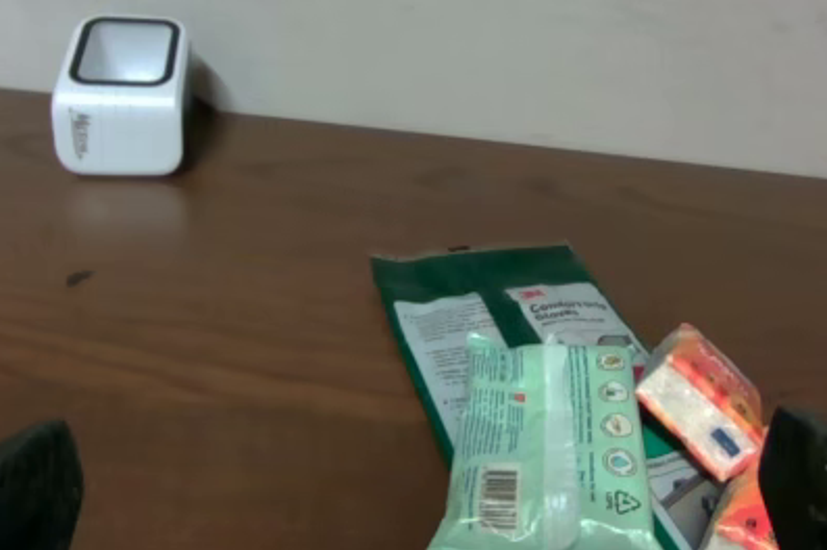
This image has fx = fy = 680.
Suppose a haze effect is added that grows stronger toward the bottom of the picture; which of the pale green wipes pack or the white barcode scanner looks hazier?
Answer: The pale green wipes pack
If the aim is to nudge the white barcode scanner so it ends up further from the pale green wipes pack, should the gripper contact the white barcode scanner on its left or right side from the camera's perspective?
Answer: Right
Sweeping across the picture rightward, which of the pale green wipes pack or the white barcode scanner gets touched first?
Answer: The white barcode scanner
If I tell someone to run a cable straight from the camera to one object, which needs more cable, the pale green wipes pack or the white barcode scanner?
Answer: The white barcode scanner
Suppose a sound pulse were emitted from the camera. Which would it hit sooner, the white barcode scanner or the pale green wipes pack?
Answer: The pale green wipes pack
